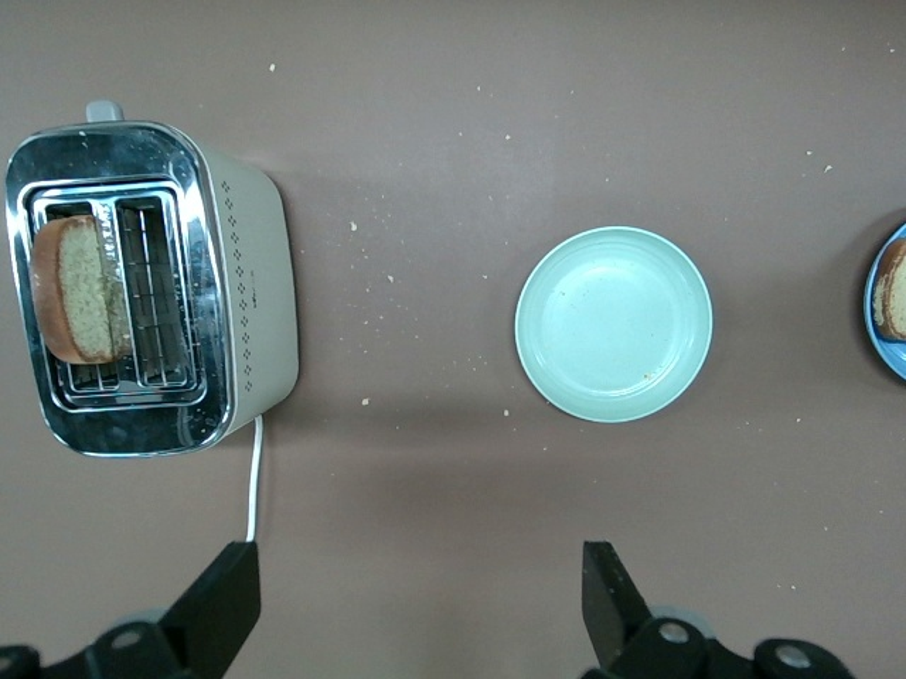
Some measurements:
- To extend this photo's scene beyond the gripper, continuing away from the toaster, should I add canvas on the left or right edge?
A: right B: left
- A
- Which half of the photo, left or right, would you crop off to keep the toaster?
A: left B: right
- B
